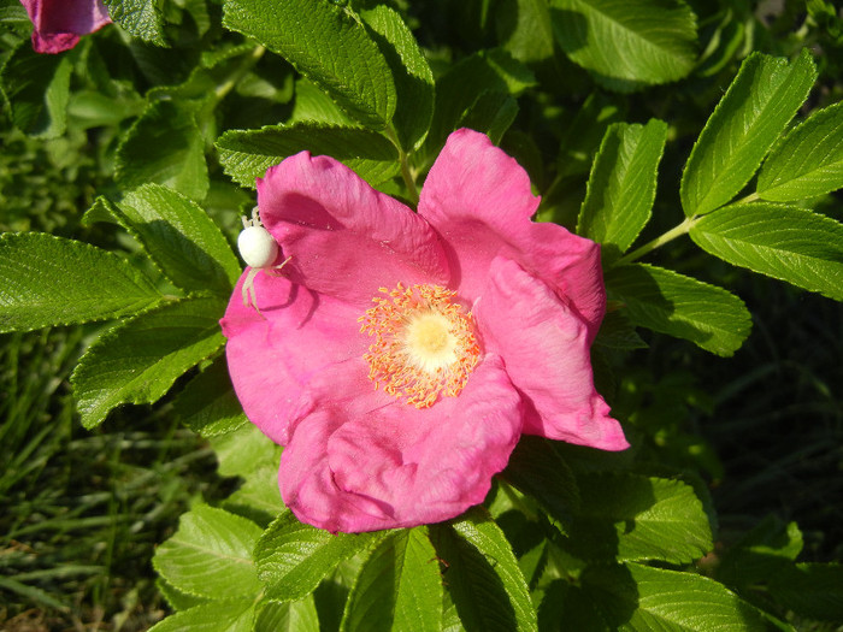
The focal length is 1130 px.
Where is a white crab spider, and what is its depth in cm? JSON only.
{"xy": [257, 254], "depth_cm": 20.1}
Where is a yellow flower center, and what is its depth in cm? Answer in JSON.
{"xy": [419, 343], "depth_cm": 23.7}
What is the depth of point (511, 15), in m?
0.27
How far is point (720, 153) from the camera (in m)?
0.21
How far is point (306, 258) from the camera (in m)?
0.21
